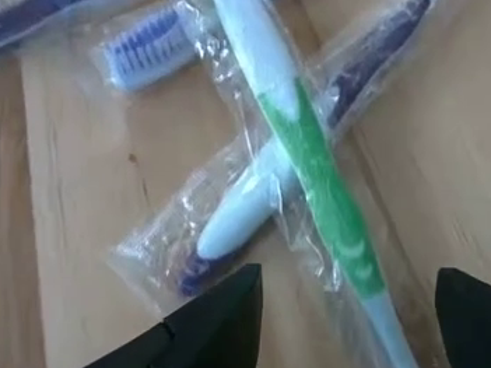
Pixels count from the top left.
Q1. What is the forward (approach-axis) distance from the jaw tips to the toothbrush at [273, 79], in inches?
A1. 1.2 in from the fingertips.

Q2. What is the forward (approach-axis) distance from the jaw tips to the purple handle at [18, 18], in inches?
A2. 2.5 in from the fingertips.

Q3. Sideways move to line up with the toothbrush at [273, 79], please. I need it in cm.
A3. My estimate is 2.0 cm left.

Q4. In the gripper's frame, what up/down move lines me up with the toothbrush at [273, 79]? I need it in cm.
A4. It's 4.9 cm up in the gripper's frame.

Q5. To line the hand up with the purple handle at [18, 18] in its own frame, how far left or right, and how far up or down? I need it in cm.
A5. It's 10.6 cm left and 6.6 cm up.

